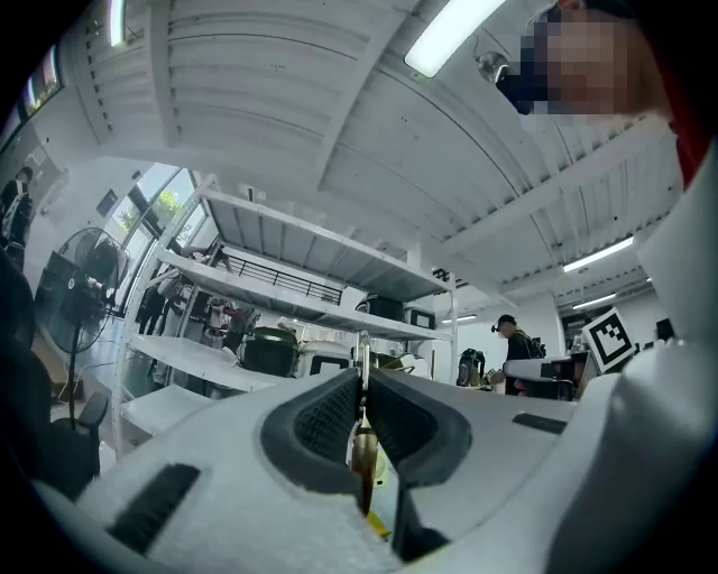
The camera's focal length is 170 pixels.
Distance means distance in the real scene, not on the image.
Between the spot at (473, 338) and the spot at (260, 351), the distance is 17.7 feet.
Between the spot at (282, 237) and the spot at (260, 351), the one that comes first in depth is the spot at (260, 351).
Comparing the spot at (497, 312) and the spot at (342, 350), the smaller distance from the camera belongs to the spot at (342, 350).
